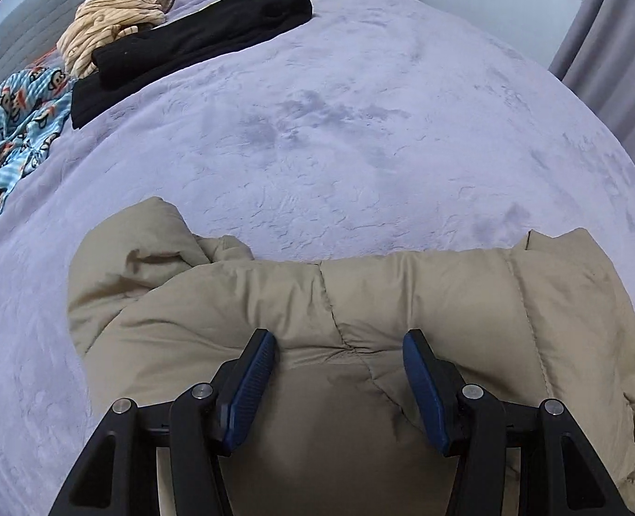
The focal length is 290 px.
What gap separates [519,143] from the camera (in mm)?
259

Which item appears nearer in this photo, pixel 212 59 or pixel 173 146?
pixel 173 146

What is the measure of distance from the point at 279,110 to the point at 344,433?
0.306 m

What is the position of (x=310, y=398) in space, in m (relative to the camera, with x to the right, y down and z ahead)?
(-0.003, 0.053, 0.098)

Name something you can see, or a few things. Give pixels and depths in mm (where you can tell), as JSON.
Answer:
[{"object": "lilac bed blanket", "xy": [337, 130], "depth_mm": 267}, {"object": "folded black garment", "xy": [197, 41], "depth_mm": 363}, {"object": "beige puffer jacket", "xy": [430, 297], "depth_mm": 123}, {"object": "blue monkey-print cloth", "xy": [15, 130]}, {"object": "striped tan garment", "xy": [108, 23]}]

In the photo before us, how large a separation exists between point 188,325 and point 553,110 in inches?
20.81

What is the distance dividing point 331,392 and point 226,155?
9.21 inches

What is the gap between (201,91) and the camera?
1.022ft

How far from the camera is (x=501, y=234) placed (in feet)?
0.682

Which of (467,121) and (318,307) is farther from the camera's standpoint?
(467,121)

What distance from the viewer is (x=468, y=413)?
0.200 feet

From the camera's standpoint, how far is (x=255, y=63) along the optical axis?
33.9 cm

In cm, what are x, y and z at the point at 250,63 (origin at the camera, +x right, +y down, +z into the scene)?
(-10.3, -28.2, 34.0)

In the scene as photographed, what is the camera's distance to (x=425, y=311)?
0.391 feet

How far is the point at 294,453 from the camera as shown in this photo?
0.081 m

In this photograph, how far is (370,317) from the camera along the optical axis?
0.118 m

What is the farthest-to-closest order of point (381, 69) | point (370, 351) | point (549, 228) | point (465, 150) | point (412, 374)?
point (381, 69) > point (465, 150) > point (549, 228) > point (370, 351) > point (412, 374)

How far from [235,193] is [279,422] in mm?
190
